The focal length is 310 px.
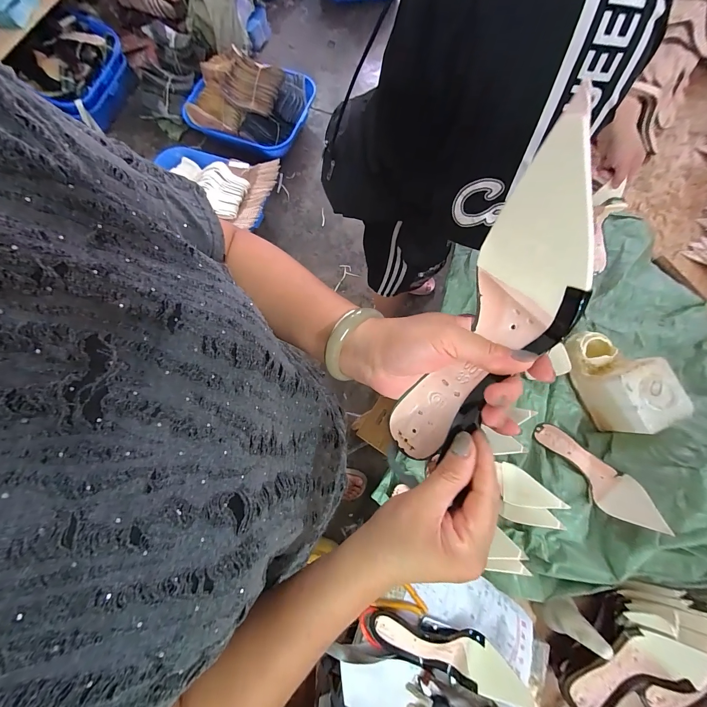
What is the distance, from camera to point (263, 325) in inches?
9.11

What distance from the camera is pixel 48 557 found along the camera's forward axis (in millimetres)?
126

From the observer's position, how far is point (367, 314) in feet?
0.88

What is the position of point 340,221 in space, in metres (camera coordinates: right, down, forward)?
(-0.067, -0.678, 1.611)

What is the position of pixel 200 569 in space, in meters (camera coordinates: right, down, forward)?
(-0.077, 0.109, 0.158)

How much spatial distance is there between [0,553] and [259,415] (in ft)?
0.41

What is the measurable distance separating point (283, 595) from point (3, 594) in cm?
19.4

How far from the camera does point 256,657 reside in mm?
233

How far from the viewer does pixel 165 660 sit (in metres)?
0.14

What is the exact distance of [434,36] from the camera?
0.38 m

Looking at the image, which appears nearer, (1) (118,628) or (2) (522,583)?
(1) (118,628)

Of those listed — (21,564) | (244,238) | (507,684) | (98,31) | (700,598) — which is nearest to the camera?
(21,564)

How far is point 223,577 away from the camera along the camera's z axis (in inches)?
6.48

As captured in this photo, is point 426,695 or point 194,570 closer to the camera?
point 194,570

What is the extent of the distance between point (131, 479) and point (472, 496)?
0.654 ft

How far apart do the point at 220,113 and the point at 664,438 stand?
204.6cm

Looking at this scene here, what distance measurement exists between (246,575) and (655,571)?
68.7 centimetres

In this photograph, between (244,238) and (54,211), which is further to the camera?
(244,238)

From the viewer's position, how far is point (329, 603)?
23.1cm

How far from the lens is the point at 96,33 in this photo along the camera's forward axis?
158.4 cm

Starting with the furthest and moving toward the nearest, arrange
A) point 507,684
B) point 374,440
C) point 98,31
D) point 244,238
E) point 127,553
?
point 98,31, point 374,440, point 507,684, point 244,238, point 127,553

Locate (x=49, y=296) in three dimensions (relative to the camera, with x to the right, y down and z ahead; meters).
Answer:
(-0.136, -0.026, 0.141)

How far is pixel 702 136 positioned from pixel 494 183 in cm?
102.2
